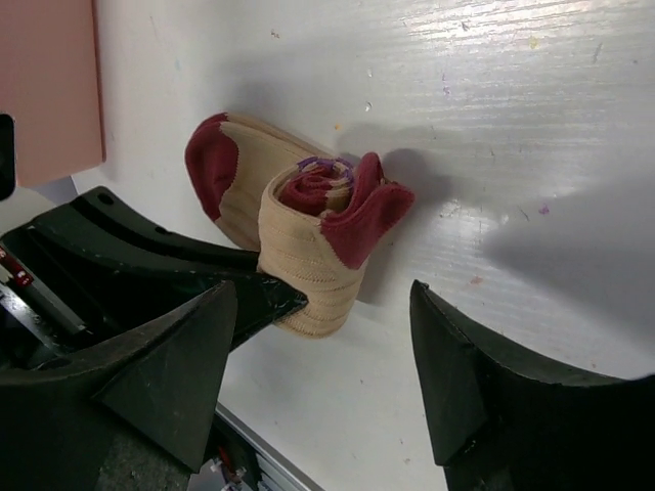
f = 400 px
i need the depth for the spot at pixel column 115, row 462
a. 14.4 cm
b. 7.2 cm
c. 28.8 cm
d. 3.6 cm
b

i need the depth for the spot at pixel column 577, row 16
a. 11.1 cm
b. 18.3 cm
a

i need the depth for the spot at pixel column 256, row 207
a. 38.8 cm
b. 24.1 cm
b

i need the depth for the spot at pixel column 350, row 432
a. 18.3 cm
b. 43.9 cm
c. 28.3 cm
c

